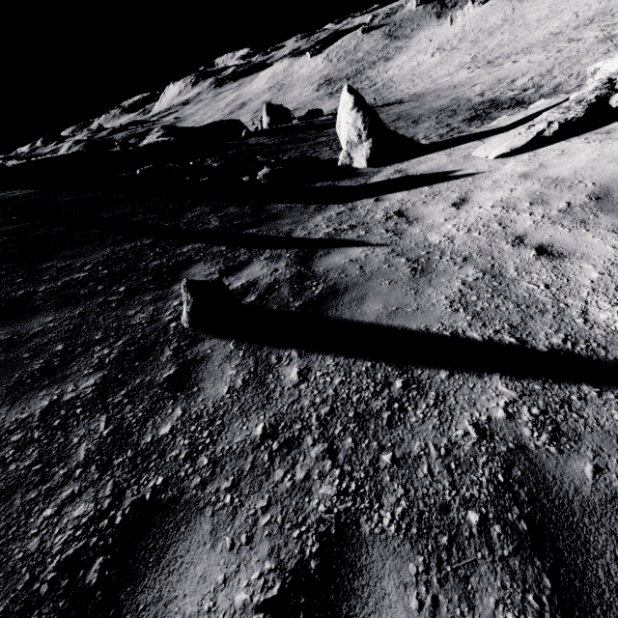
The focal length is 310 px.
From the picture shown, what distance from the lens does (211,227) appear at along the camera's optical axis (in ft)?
22.4

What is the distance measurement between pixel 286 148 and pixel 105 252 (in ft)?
49.8

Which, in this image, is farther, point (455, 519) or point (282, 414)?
point (282, 414)

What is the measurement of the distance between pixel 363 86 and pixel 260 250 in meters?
78.8

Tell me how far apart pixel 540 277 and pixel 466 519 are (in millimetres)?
2750

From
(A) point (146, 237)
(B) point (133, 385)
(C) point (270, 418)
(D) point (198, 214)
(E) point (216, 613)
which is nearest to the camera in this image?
(E) point (216, 613)

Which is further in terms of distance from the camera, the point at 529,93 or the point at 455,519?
the point at 529,93

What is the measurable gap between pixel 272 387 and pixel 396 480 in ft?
3.81

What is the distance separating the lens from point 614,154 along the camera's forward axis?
4.71 meters

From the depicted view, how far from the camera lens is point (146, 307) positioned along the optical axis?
13.1 ft

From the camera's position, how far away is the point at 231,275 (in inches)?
182

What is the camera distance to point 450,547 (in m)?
1.51

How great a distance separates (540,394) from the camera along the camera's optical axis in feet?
7.06

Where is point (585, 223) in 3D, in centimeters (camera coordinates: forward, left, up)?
(371, -332, 103)

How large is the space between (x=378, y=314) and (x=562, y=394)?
5.25 feet

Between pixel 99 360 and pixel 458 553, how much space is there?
334 centimetres

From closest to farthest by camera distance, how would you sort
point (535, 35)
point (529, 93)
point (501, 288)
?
point (501, 288) → point (529, 93) → point (535, 35)

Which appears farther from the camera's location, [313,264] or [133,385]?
[313,264]

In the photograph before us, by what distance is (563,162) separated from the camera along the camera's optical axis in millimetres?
5246

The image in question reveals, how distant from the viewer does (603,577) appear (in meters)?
1.34

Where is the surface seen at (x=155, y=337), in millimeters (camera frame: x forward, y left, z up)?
(3428, 1698, -316)

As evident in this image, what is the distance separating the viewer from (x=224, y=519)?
69.2 inches

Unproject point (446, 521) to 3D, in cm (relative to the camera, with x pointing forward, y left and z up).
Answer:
(160, -71, -110)
